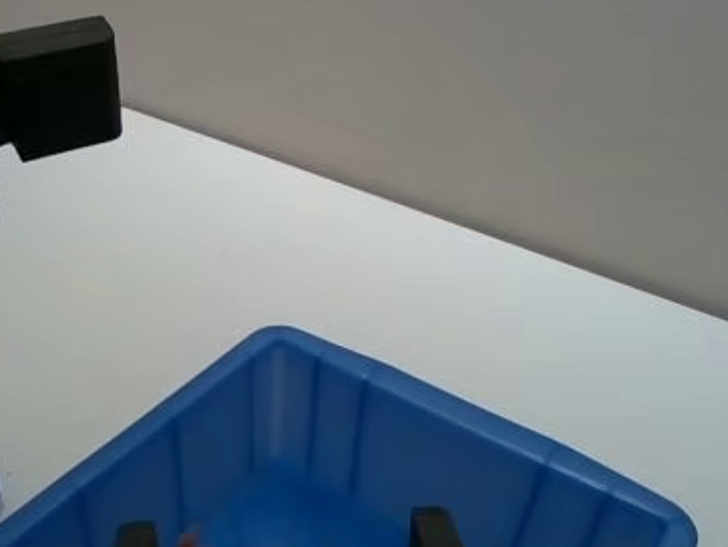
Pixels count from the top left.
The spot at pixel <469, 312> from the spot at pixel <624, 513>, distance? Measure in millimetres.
222 millimetres
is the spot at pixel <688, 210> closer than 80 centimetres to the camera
yes
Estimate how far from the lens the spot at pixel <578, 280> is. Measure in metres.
0.521 metres
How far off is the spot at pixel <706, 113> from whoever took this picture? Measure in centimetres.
46.9 centimetres
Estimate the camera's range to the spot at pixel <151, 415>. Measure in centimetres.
28.7 centimetres
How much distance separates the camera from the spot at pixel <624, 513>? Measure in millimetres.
273 millimetres
